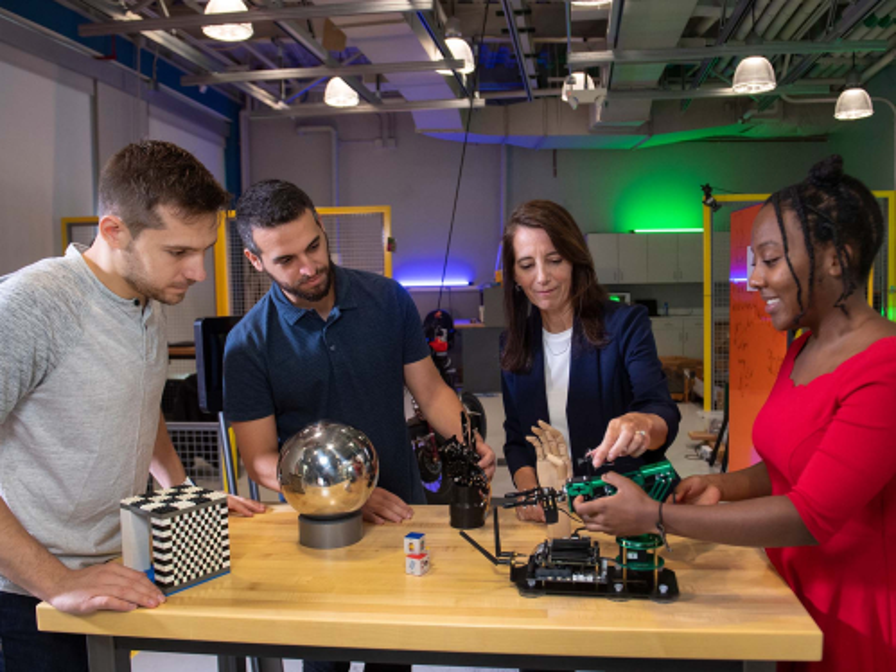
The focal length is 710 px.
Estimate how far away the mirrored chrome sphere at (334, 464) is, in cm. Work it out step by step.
Edges: (277, 469), (379, 469)
Real size ~ 22.2 cm
Apparent size = 379 - 277 = 102 px
Depth = focal length * real size / apparent size = 710 * 22.2 / 102 = 154.5 cm
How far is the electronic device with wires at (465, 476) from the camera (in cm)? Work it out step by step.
Edges: (461, 415), (483, 524)
Real size ~ 26.5 cm
Apparent size = sqrt((483 - 461)**2 + (524 - 415)**2) = 111 px
Depth = focal length * real size / apparent size = 710 * 26.5 / 111 = 169.5 cm
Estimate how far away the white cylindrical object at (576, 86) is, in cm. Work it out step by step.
Edges: (561, 87), (595, 86)
Real size ~ 30.8 cm
Apparent size = sqrt((595 - 561)**2 + (87 - 86)**2) = 34 px
Depth = focal length * real size / apparent size = 710 * 30.8 / 34 = 643.2 cm
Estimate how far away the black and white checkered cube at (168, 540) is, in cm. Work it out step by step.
Edges: (175, 486), (175, 593)
Real size ~ 20.9 cm
Apparent size = 593 - 486 = 107 px
Depth = focal length * real size / apparent size = 710 * 20.9 / 107 = 138.7 cm
